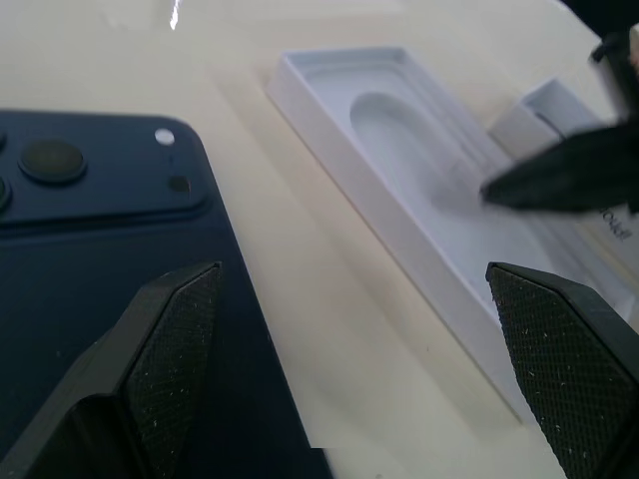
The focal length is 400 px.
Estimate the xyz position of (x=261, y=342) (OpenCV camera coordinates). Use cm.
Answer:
(-1.6, 2.8, 10.8)

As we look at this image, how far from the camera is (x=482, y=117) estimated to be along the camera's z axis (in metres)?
0.269

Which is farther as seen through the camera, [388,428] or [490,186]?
[490,186]

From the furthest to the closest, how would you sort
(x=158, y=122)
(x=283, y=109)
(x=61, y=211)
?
1. (x=283, y=109)
2. (x=158, y=122)
3. (x=61, y=211)

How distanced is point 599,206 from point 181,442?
0.170 m

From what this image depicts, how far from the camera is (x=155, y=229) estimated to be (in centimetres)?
11.7

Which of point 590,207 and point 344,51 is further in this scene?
point 344,51

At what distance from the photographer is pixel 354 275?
0.149 meters

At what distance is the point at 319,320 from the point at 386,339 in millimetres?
26

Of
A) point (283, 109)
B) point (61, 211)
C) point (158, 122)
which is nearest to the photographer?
point (61, 211)

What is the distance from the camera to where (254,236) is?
0.457 ft

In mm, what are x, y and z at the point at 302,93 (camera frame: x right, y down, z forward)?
(-8, -66, 176)

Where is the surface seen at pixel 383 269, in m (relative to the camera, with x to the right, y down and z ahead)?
(0.026, 0.012, 0.157)

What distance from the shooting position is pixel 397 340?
0.141 meters

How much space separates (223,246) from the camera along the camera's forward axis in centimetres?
12.3

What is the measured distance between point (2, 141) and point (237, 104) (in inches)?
3.56

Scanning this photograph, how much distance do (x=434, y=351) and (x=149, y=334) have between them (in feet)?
0.361

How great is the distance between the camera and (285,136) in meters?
0.177

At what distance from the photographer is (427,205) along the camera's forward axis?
190 mm

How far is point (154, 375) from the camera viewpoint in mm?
64

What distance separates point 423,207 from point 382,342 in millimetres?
77

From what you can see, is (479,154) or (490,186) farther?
(479,154)

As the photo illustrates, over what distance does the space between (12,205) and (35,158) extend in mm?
17
